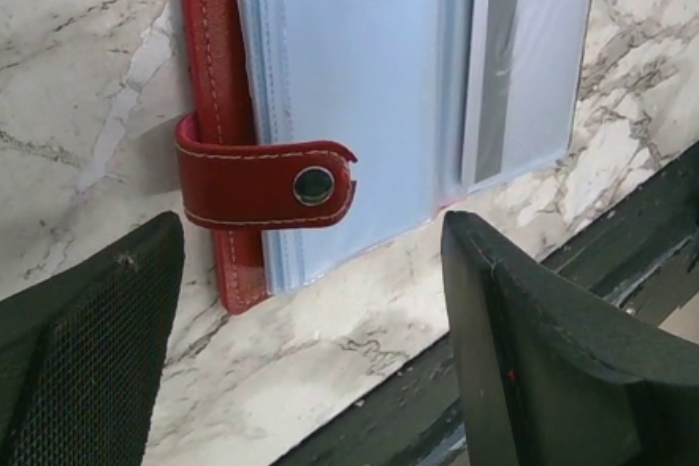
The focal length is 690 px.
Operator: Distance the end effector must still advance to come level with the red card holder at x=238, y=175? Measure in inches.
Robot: 0.5 inches
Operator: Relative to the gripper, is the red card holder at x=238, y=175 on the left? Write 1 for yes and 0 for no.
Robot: 1
